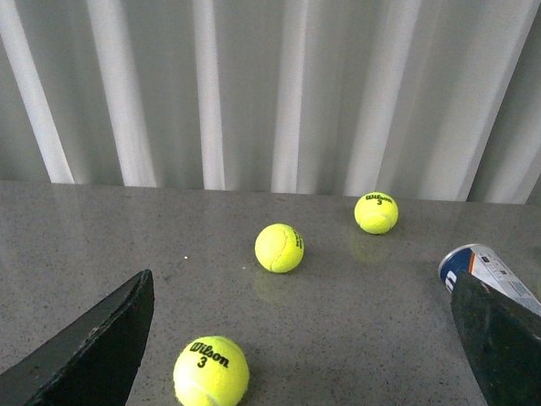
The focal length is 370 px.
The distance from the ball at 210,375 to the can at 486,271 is 12.1 in.
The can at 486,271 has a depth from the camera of 15.5 in.
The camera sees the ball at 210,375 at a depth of 12.1 in.
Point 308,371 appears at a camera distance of 14.9 in.
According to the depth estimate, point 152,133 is 26.0 in from the camera.
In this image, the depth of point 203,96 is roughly 24.3 in.
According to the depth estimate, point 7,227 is 22.2 in from the camera.
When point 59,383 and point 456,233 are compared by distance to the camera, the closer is point 59,383.
